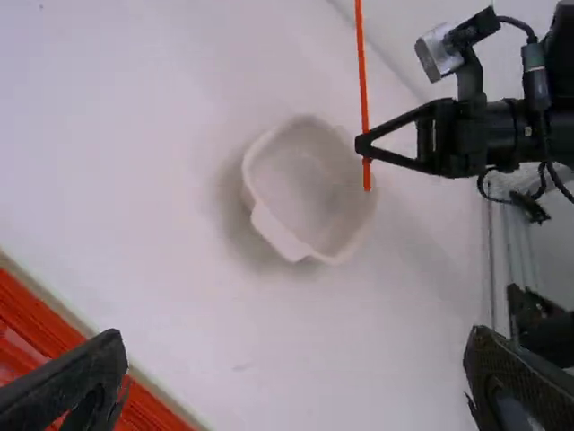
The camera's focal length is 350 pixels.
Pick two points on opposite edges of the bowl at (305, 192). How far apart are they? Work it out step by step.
Actual span: about 15.8 cm
Edges: (272, 130), (342, 261)
Span in the image = sqrt((342 - 272)^2 + (261 - 130)^2) = 149 px
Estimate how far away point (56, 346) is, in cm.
19.8
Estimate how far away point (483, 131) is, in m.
0.284
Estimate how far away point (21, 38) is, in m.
0.292
